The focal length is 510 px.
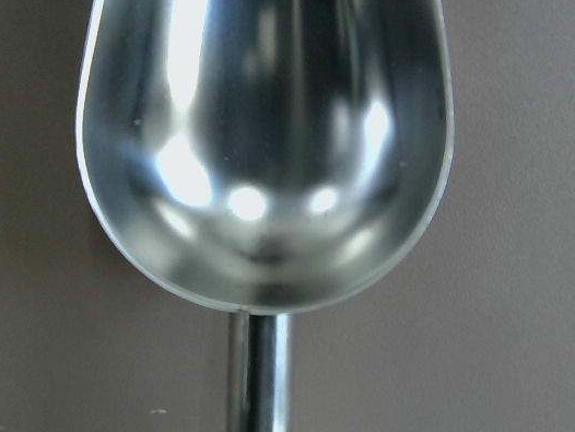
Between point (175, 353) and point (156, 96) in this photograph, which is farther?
point (175, 353)

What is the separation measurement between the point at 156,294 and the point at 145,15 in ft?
0.321

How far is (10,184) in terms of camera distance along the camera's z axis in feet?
0.566

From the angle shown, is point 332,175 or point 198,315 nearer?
point 332,175

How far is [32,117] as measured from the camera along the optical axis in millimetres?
168

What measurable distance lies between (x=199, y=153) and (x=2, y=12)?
8.9cm

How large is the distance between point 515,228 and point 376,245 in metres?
0.075

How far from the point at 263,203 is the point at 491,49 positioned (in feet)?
0.322

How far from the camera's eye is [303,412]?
196mm

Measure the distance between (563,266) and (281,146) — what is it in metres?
0.122

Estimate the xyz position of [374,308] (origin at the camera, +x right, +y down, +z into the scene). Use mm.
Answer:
(32, 34, 189)

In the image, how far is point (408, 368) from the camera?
0.195 meters

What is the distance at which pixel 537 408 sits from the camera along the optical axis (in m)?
0.201

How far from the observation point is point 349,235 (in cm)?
13.8

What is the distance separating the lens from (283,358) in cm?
17.8

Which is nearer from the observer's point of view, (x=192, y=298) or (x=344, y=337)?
(x=192, y=298)

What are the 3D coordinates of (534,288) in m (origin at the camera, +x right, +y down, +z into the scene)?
(0.091, 0.027, 0.190)

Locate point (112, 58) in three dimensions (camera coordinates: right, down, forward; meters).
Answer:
(-0.046, -0.041, 0.130)

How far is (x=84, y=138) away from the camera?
12.9cm

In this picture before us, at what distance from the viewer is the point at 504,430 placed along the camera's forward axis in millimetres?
203
